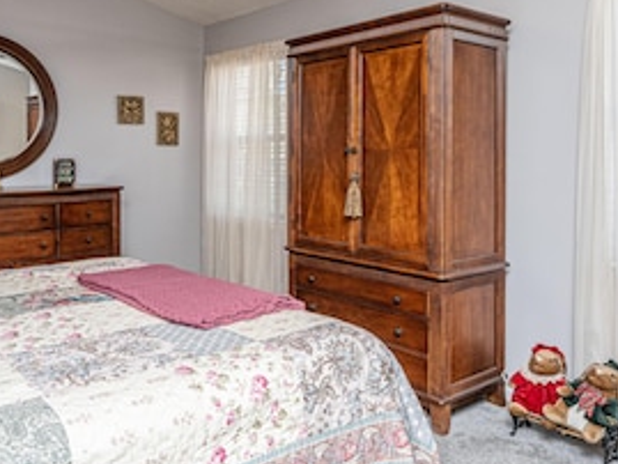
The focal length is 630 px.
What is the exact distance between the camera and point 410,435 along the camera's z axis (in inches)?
86.6

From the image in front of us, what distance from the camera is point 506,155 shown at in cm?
351

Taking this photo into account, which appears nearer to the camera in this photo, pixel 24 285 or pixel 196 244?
pixel 24 285

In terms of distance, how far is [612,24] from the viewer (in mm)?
2987

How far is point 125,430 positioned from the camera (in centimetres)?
148

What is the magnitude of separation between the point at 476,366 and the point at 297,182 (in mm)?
1473

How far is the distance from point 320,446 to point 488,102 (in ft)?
7.06

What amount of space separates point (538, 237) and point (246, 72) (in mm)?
2627

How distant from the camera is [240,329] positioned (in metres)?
2.12

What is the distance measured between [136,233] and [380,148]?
8.76 ft

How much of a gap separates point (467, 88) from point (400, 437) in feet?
5.97

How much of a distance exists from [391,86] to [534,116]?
0.78m

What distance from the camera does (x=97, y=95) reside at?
4.91 meters

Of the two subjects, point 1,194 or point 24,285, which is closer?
point 24,285

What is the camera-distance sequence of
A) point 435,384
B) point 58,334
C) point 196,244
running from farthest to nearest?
point 196,244, point 435,384, point 58,334

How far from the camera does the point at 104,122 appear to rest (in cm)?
497

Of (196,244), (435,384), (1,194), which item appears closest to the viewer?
(435,384)

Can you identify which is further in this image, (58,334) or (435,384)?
(435,384)

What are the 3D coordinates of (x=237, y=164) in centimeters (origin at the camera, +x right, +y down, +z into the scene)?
(-60, -57, 510)

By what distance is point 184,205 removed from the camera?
5560mm

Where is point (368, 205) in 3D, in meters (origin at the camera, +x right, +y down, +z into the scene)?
(0.31, -0.16, 3.47)

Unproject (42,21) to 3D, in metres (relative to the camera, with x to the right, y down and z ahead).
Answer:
(-2.04, -1.61, 4.58)

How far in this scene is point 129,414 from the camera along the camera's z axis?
150 centimetres
